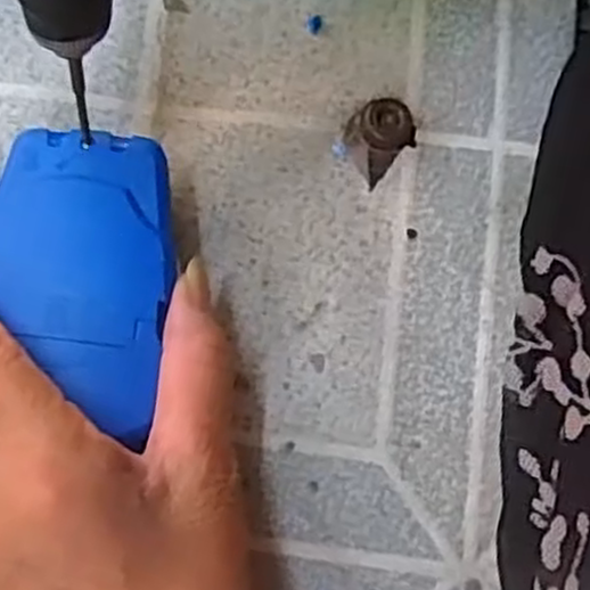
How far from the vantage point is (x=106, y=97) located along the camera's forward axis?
0.28 metres

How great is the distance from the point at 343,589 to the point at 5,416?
0.12m

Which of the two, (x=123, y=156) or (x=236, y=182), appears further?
(x=236, y=182)

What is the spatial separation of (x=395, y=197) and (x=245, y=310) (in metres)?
0.06

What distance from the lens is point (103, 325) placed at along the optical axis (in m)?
0.24

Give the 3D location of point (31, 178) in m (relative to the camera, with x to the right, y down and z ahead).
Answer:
(-0.078, -0.035, 0.246)

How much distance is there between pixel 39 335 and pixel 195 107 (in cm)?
10.0

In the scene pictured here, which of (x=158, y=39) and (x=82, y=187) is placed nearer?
(x=82, y=187)

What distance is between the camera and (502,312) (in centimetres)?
29.0

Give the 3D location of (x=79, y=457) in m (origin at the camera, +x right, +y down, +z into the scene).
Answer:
(-0.050, 0.038, 0.195)

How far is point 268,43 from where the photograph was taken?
0.30m

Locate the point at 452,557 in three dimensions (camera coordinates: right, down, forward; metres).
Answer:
(0.046, 0.079, 0.273)

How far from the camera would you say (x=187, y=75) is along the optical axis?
0.29 meters

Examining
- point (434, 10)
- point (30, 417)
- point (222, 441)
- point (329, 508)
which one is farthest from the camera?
point (434, 10)

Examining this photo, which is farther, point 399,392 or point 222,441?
point 399,392

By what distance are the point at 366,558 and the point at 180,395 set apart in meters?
0.08

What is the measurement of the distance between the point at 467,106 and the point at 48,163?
0.462 ft

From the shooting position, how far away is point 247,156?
0.29 m

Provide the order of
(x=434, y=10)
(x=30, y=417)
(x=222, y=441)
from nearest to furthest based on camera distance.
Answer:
(x=30, y=417), (x=222, y=441), (x=434, y=10)

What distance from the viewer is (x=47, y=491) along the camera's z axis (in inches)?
7.27

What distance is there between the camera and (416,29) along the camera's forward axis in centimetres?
30.5

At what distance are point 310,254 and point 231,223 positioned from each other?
0.090 ft

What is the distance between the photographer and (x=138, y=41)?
0.944 ft
